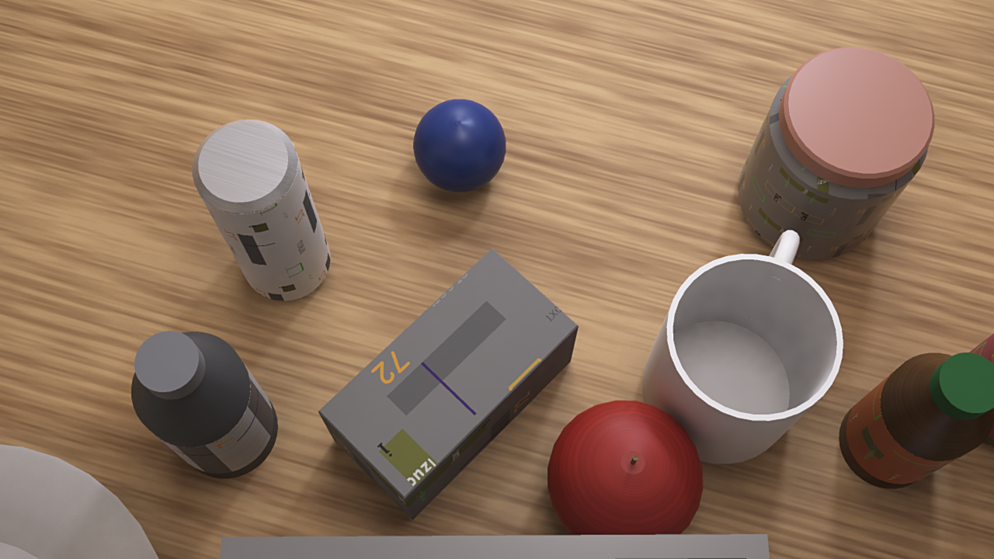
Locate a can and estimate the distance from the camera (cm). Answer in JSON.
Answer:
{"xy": [262, 207], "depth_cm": 55.8}

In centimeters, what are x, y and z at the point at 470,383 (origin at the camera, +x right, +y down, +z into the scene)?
(-1.4, 5.5, 59.1)

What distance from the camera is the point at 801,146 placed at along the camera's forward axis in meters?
0.596

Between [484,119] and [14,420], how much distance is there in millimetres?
325

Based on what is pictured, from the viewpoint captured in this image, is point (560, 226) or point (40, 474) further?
point (560, 226)

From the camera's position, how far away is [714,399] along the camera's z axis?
0.654 m

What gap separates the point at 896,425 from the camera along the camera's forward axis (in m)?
0.564

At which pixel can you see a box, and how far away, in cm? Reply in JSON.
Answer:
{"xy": [450, 382], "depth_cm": 59.2}

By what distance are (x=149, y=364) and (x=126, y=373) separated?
14.8 centimetres

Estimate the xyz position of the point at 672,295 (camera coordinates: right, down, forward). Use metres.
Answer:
(0.106, 0.010, 0.681)

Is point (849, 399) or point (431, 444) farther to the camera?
point (849, 399)

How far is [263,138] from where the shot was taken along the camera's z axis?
1.863 feet

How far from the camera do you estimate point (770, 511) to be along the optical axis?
0.634 m

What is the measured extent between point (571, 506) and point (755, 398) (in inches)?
5.68

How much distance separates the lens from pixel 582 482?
570mm

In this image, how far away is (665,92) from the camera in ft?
2.405

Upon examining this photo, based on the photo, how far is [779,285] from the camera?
600mm

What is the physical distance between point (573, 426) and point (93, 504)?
0.268m

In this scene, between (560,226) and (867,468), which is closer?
(867,468)
